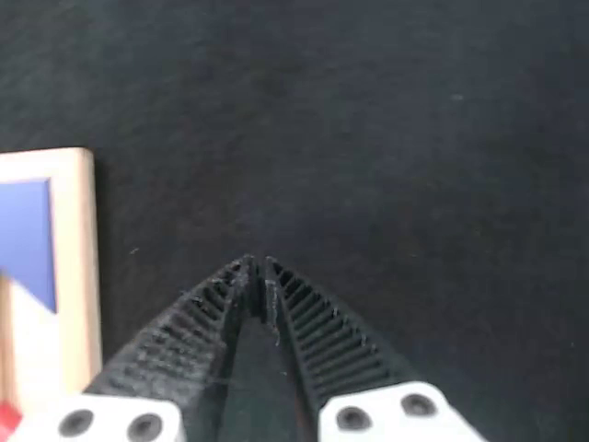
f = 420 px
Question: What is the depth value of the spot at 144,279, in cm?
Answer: I'd estimate 15.5 cm.

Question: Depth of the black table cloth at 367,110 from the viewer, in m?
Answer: It's about 0.157 m away.

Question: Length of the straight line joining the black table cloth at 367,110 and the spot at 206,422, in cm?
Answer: The distance is about 11.8 cm.

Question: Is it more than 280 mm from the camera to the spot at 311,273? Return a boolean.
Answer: false

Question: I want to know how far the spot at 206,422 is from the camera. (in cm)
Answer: Around 8.6 cm.

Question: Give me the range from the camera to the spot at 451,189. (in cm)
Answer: It's 15.5 cm away.

